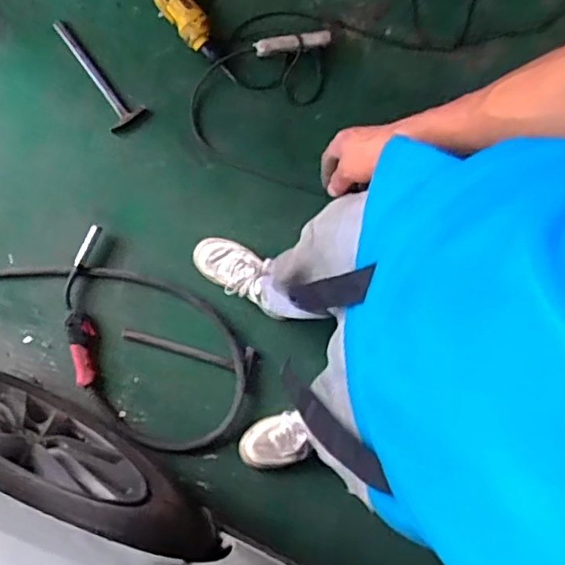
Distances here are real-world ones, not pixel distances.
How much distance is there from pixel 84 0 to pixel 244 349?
961 millimetres

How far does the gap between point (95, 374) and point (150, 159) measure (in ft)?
1.708

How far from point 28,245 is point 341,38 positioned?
90.7cm

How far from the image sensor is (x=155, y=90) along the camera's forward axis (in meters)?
1.349

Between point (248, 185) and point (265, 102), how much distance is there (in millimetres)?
210

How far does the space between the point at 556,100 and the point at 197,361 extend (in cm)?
99.9

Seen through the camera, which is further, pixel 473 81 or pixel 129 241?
pixel 473 81

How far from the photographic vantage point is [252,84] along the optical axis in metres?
1.405

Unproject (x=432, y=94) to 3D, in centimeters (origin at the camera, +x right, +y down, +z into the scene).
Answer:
(36.3, -48.6, 157.2)

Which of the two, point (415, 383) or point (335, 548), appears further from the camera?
point (335, 548)

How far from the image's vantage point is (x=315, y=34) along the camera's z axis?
1385 millimetres

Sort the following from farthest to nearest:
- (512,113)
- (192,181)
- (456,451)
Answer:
(192,181) → (512,113) → (456,451)

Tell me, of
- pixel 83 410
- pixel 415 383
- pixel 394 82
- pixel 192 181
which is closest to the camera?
pixel 415 383

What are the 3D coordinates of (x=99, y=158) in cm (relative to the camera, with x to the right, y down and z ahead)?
(-44.1, -30.0, 131.6)

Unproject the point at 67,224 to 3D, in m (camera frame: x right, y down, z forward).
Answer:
(-0.505, -0.136, 1.281)

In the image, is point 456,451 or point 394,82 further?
point 394,82

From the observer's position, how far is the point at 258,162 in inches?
55.81

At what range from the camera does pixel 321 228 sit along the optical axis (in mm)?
716

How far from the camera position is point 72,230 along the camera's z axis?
4.183ft

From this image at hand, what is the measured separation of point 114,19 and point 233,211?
580mm

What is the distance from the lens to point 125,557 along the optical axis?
612 mm

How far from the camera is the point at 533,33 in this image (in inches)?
63.01

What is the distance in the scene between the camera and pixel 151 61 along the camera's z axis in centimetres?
135.5
